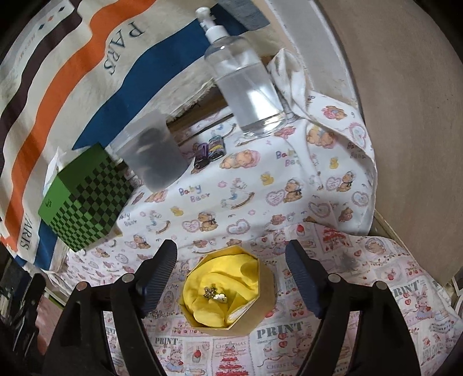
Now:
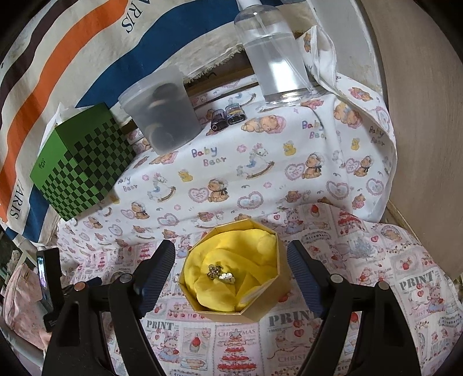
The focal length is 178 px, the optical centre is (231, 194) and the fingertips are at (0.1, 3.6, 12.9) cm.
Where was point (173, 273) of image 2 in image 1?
[176, 295]
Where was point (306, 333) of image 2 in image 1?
[289, 344]
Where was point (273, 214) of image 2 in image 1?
[261, 237]
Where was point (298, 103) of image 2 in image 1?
[272, 133]
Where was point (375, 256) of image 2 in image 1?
[360, 269]
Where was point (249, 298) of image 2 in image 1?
[237, 315]
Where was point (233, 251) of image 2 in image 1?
[224, 274]
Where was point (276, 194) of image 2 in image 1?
[261, 219]
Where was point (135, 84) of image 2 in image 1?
[123, 130]
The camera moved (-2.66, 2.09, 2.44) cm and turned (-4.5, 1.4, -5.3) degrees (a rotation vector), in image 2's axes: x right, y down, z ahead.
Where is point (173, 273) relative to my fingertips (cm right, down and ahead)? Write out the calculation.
Match in image 1: (176, 295)
Lens distortion: too large to triangulate
Estimated depth ≈ 24.8 cm
Right of the camera ≈ -9.1 cm
Down from the camera ≈ 12.2 cm
From the fingertips = (right, down, depth) - fingertips = (-9.1, 12.2, 24.8) - (0.1, 3.6, 12.9) = (-9.2, 8.6, 11.9) cm
Would closing now pinch that exact spot? no
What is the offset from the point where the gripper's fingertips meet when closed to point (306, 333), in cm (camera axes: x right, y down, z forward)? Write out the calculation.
Match in image 1: (289, 344)
Lens distortion: too large to triangulate
Estimated depth ≈ 11.8 cm
Right of the camera ≈ 7.0 cm
Down from the camera ≈ 13.0 cm
From the fingertips = (right, down, depth) - fingertips = (7.0, 13.0, 11.8) - (0.1, 3.6, 12.9) = (6.9, 9.4, -1.1) cm
Would closing now pinch that exact spot? no
